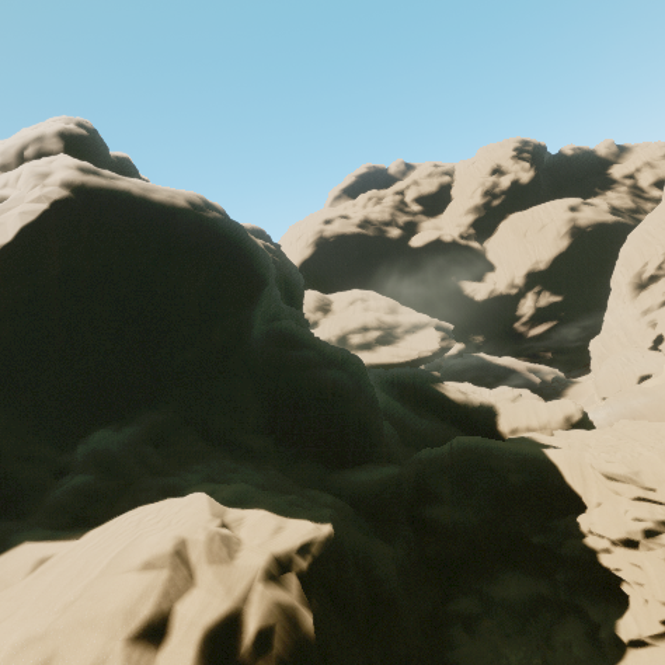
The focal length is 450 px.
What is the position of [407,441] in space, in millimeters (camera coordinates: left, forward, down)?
(-4845, 28251, 6813)

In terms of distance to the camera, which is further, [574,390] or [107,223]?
[574,390]

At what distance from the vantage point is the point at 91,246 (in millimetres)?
20322

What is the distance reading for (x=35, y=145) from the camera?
98.0 feet

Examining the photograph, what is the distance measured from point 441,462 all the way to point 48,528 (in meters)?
15.5

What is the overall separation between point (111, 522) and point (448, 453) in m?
14.9

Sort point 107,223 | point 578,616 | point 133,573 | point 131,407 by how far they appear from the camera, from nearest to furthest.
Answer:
point 133,573, point 578,616, point 131,407, point 107,223

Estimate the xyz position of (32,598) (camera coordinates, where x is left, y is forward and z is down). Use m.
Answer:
(5.61, 9.32, 5.02)

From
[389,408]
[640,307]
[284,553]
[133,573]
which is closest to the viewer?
[133,573]

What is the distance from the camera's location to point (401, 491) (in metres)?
18.7

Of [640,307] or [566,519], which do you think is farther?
[640,307]

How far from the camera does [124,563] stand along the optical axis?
30.7 ft

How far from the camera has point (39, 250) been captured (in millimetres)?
19038

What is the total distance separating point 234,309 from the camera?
2306 cm

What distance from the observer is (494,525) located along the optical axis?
16.8 metres

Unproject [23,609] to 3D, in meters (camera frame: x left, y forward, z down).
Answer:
(5.64, 9.11, 5.09)

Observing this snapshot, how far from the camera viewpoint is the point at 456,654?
43.7ft

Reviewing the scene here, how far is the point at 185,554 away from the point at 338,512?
6336 millimetres

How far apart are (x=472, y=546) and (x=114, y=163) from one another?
4052 centimetres

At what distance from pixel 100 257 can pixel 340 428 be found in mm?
12997

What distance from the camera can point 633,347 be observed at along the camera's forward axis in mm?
65599

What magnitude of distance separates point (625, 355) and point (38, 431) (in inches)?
2692

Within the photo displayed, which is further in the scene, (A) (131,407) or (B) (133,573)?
(A) (131,407)
